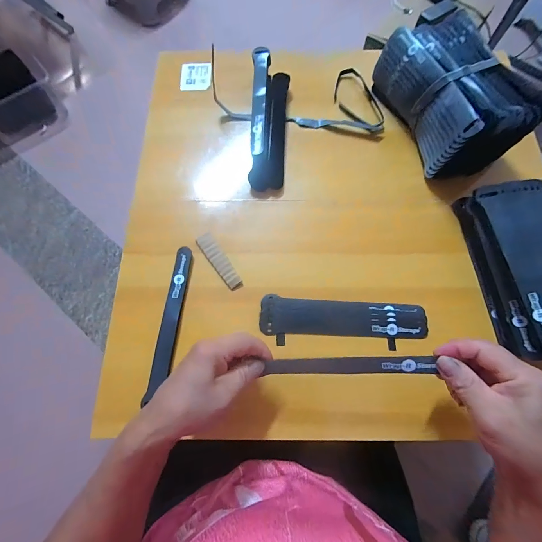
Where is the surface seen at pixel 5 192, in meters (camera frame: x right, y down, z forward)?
(-0.891, -0.262, 0.983)

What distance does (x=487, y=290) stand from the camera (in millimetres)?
364

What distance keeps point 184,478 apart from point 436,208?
0.64 m

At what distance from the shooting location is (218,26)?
6.153 feet

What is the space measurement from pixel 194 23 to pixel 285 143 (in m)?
2.00

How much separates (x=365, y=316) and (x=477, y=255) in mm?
167

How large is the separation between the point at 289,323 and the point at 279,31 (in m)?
2.30

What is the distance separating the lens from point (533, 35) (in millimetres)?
1174

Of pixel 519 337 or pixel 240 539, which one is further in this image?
pixel 519 337

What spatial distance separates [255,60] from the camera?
0.45 meters

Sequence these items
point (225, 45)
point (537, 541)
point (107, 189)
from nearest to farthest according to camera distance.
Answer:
point (537, 541)
point (107, 189)
point (225, 45)

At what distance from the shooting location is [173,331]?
13.77 inches

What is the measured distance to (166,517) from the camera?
32.3cm

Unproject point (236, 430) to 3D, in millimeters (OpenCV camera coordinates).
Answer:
(-39, 178, 327)

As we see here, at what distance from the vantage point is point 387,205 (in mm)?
434

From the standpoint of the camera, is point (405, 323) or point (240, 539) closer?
point (240, 539)

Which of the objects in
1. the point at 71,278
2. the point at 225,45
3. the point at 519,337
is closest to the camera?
the point at 519,337

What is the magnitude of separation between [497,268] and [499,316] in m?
0.06

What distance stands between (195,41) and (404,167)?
6.833 ft

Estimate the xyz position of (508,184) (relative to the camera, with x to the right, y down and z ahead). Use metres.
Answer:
(0.286, -0.104, 0.353)

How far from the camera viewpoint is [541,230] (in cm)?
33.1

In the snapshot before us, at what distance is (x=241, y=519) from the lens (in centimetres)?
22.5

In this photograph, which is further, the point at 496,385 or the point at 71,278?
the point at 71,278
